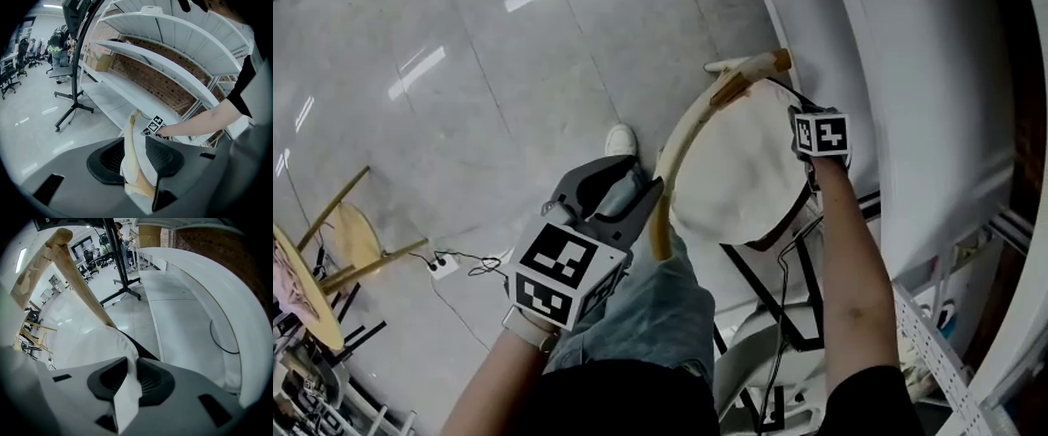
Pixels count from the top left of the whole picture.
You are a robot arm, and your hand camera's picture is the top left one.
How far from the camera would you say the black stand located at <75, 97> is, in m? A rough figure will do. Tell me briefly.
Looking through the camera, the black stand located at <75, 97> is about 0.71m away.
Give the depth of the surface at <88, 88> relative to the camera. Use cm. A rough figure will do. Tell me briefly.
From the viewpoint of this photo, the surface at <88, 88> is 111cm away.
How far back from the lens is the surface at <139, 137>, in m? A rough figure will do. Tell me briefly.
Looking through the camera, the surface at <139, 137> is about 0.83m away.
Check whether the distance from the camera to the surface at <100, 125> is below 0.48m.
No.
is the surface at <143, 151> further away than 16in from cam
Yes.
